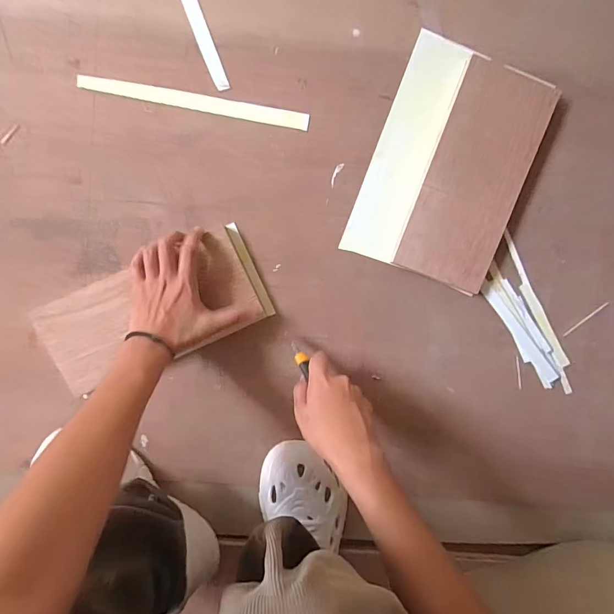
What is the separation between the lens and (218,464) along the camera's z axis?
0.53 m

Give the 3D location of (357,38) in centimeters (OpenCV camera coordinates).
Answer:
(6.1, -32.5, 46.3)

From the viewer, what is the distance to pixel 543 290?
1.698 ft

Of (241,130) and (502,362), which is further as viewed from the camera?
(502,362)

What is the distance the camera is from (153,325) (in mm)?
423

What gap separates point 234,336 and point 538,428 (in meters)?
0.45

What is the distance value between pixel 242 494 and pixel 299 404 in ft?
0.67

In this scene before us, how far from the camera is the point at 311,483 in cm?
48.6

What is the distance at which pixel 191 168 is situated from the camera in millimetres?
476

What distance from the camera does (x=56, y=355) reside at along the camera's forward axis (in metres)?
0.47

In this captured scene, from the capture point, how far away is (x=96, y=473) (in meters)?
0.28

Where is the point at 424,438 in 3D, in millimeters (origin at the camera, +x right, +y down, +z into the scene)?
(163, 183, 532)

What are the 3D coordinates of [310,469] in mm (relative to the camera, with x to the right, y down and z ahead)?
(5, 206, 487)

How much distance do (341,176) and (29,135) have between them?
0.38 meters

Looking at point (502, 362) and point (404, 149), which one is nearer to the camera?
point (404, 149)

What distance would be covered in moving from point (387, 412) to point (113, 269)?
0.40m

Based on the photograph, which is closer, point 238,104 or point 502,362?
point 238,104

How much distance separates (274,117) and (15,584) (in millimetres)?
481

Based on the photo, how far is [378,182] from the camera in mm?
483

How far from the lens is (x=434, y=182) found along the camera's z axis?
0.47m

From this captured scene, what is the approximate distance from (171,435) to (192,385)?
7.4 centimetres
